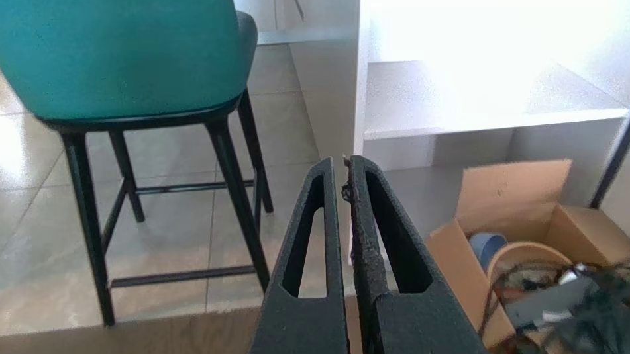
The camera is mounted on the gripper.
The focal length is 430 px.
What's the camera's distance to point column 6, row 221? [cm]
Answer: 129.0 cm
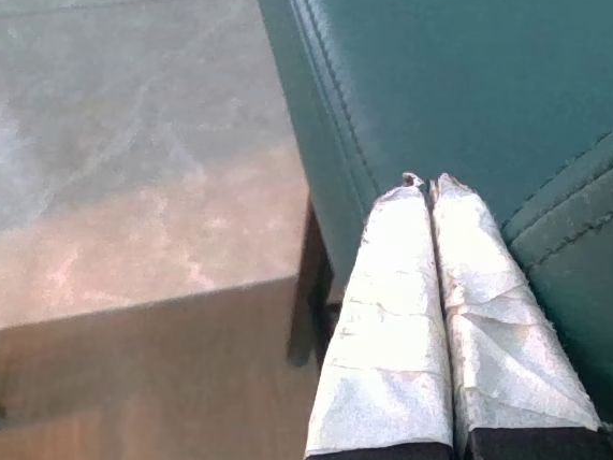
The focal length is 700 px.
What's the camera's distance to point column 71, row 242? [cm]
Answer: 95.3 cm
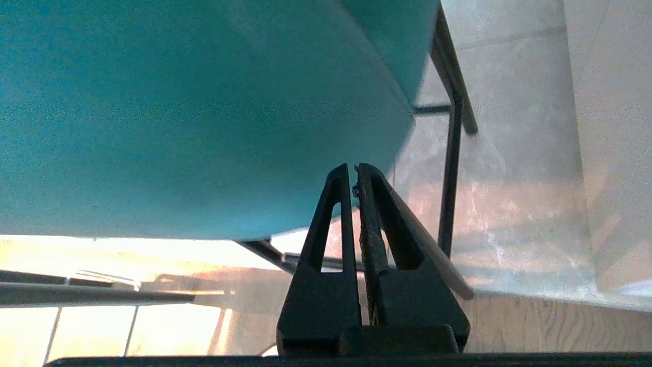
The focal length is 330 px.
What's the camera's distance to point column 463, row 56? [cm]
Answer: 83.4 cm
